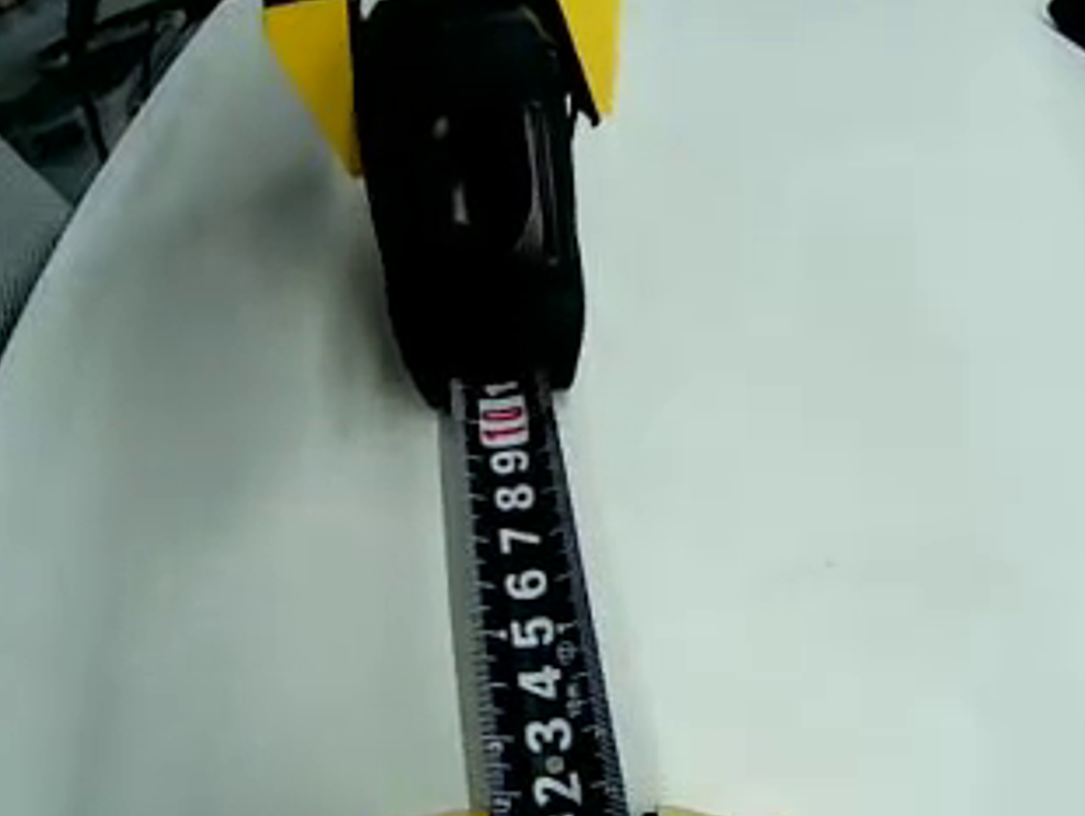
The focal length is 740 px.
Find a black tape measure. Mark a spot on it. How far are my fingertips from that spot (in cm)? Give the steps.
Where the fingertips would meet: pixel (569, 809), depth ≈ 12.5 cm
Black tape measure: pixel (540, 684), depth ≈ 12.7 cm
Forward = object depth - fingertip depth = 12.7 - 12.5 = 0.2 cm
Right of the fingertips ≈ -0.5 cm
Down from the fingertips ≈ -2.4 cm
Straight-line distance = sqrt(forward^2 + right^2 + down^2) = sqrt(0.2^2 + (-0.5)^2 + (-2.4)^2) = 2.5 cm
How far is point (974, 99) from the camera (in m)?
0.28
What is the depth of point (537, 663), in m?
0.13
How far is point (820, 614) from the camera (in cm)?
14.7
